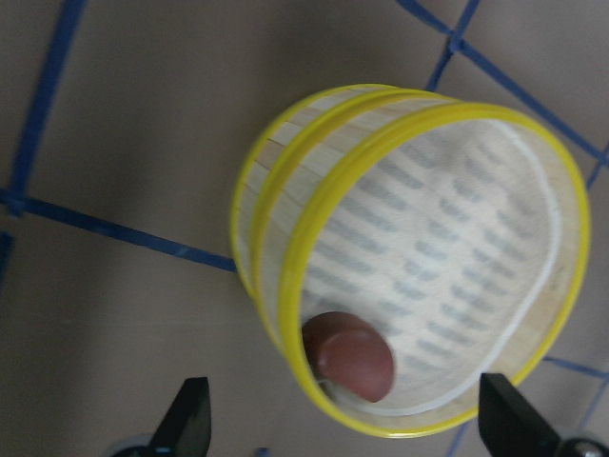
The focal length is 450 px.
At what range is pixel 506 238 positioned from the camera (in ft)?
1.08

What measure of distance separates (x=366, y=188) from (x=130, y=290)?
0.604 feet

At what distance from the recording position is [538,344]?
33.7cm

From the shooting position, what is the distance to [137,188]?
0.30 m

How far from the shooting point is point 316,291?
1.014 feet

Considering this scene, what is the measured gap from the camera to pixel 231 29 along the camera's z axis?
11.18 inches

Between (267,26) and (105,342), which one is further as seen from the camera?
(105,342)

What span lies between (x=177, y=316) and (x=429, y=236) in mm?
202

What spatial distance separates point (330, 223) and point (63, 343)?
210mm

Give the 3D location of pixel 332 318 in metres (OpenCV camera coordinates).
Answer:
(0.014, 0.064, 0.310)

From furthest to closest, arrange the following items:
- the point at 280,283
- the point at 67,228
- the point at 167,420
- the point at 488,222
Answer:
the point at 488,222 → the point at 67,228 → the point at 280,283 → the point at 167,420

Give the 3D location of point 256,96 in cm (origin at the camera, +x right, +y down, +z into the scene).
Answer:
(-3.9, -9.0, 30.7)

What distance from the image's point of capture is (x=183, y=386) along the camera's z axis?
13.7 cm

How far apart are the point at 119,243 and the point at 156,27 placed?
142 mm

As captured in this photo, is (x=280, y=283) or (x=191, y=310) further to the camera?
(x=191, y=310)

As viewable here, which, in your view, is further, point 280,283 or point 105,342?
point 105,342

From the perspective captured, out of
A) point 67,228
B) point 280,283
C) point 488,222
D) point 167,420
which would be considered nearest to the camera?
point 167,420

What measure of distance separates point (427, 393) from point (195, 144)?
0.813ft

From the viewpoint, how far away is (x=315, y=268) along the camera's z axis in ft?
0.99

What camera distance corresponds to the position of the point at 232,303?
364 mm

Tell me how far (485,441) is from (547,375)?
528 millimetres

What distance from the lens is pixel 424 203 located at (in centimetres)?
31.1

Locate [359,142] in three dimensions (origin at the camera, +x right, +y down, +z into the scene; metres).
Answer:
(0.023, -0.042, 0.220)
